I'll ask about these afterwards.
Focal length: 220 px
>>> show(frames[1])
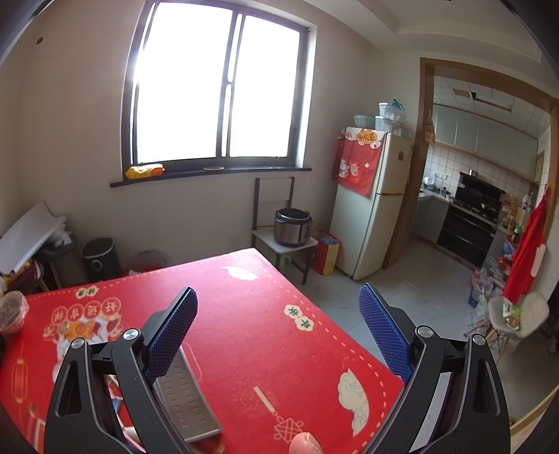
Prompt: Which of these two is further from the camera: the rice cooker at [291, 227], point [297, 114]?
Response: Point [297, 114].

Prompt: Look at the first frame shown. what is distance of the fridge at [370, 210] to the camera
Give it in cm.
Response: 165 centimetres.

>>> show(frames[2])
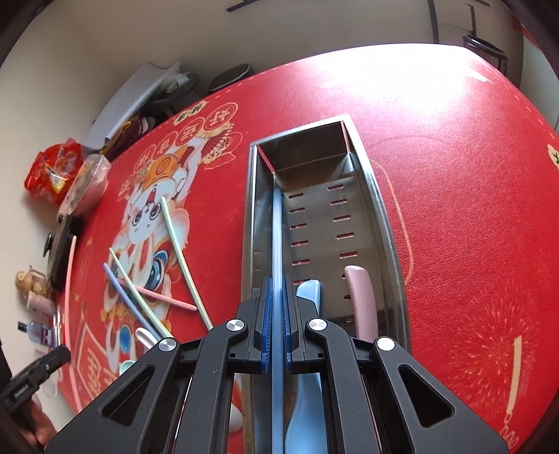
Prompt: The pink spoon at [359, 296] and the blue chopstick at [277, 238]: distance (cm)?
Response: 8 centimetres.

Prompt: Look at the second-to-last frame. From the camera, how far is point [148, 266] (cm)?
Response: 120 centimetres.

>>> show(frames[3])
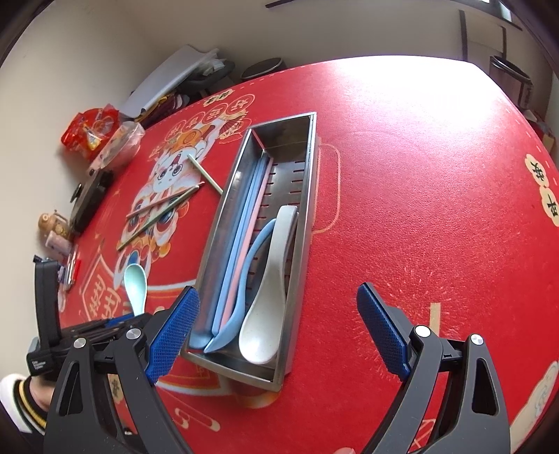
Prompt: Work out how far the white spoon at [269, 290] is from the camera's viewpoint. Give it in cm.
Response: 18 centimetres.

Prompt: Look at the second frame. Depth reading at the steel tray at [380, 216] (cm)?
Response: 12 centimetres.

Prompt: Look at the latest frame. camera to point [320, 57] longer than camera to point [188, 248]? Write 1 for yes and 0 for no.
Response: 1

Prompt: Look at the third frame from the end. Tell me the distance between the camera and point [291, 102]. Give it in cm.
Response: 162 centimetres.

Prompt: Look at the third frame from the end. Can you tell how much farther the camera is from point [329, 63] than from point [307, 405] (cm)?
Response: 113 centimetres.

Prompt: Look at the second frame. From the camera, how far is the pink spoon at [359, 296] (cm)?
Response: 13 centimetres.

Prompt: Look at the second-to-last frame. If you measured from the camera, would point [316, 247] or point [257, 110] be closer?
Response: Point [316, 247].

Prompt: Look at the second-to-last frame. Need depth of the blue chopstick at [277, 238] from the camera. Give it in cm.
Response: 17 centimetres.

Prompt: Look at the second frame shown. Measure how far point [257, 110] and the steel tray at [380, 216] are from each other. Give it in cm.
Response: 27 centimetres.

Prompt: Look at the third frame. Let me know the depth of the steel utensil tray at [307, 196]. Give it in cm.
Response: 18 centimetres.

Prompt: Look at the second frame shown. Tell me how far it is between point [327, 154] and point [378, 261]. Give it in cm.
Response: 11 centimetres.

